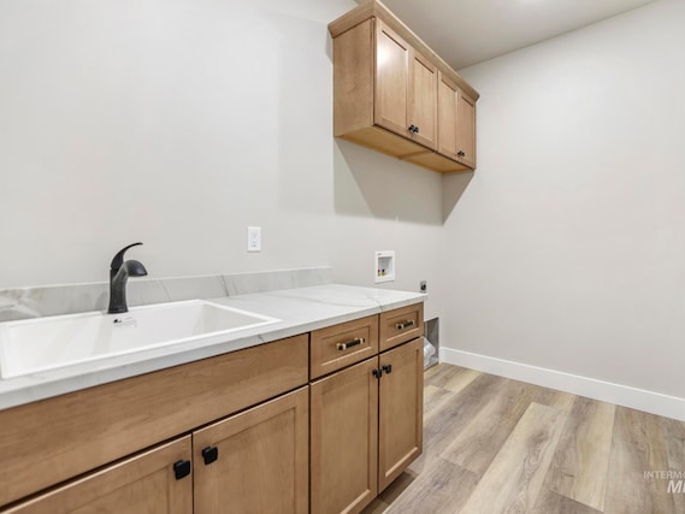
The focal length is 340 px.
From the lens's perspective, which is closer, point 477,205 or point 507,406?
point 507,406

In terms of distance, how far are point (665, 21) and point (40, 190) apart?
330 centimetres

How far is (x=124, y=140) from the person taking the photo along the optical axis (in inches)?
47.5

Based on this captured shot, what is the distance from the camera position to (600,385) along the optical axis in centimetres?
230

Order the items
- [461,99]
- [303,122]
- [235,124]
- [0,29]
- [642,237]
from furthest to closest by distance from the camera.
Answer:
[461,99] > [642,237] > [303,122] > [235,124] > [0,29]

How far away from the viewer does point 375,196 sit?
7.41 ft

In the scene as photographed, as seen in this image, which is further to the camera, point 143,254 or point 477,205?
point 477,205

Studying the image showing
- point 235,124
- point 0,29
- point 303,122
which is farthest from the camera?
point 303,122

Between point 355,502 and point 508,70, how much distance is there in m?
3.01

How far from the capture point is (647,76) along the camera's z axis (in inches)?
82.7

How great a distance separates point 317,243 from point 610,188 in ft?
6.56

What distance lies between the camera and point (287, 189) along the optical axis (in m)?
1.71

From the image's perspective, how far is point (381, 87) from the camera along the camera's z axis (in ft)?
5.89

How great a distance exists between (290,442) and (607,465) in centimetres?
163

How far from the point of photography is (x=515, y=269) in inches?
104

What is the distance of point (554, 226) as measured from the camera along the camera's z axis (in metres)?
2.45

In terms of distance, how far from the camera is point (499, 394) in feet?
7.81

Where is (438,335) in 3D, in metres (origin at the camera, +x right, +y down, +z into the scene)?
(0.86, 0.70, 3.00)

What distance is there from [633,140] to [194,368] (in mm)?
2788

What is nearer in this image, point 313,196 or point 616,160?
point 313,196

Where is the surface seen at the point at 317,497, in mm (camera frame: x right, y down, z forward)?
(-79, 759, 1062)

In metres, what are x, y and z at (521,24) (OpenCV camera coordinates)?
(1.22, -1.58, 2.28)

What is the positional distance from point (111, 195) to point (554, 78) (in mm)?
2861
